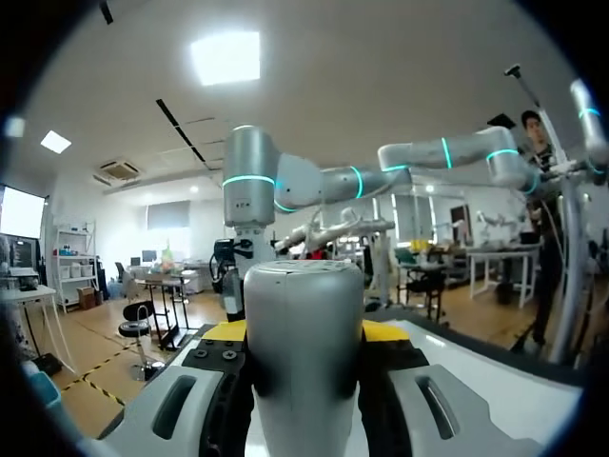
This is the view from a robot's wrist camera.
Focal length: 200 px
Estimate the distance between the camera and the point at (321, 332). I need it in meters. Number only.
0.07

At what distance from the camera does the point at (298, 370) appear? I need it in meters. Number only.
0.07

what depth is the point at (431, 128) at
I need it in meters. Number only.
2.34

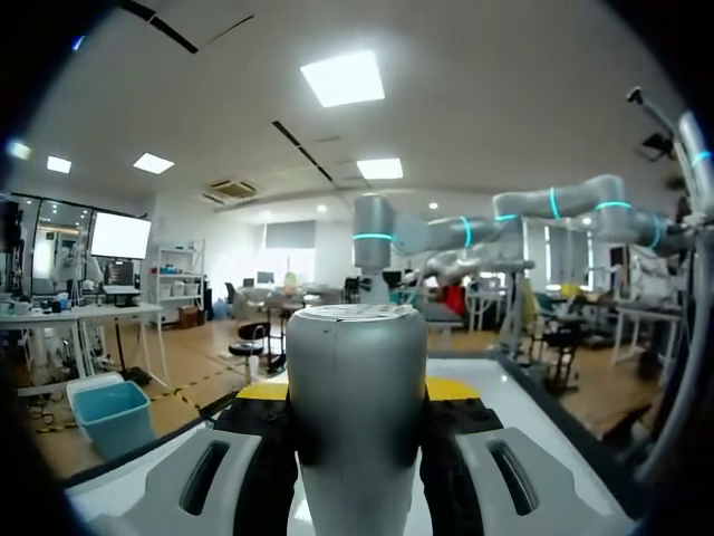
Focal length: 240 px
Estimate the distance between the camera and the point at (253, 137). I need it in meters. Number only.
2.25

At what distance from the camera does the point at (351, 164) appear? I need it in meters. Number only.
3.16

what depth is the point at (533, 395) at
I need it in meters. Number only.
0.37

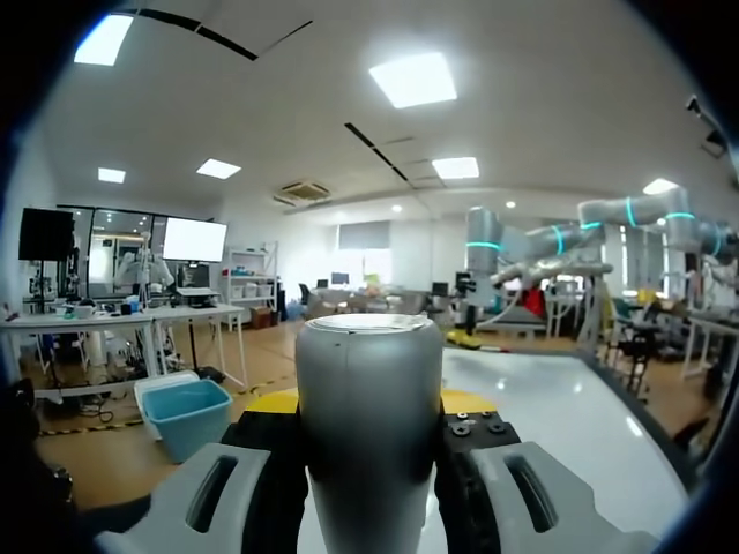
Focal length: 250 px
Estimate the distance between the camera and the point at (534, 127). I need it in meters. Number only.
1.79

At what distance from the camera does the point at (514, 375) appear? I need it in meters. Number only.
0.54

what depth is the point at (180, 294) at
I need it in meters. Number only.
1.50

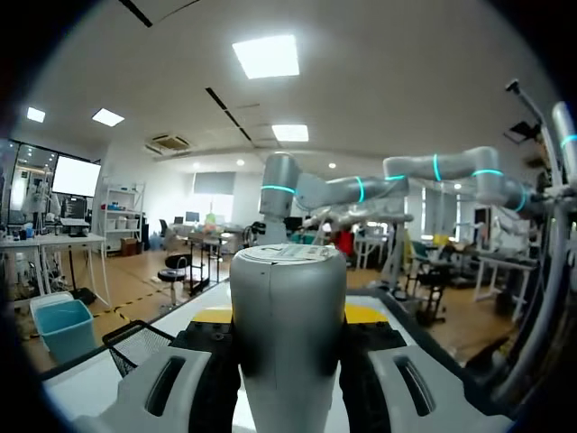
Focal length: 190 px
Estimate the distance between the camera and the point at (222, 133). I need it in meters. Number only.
3.19

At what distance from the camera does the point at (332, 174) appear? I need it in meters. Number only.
4.97

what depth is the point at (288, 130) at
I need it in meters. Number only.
3.08

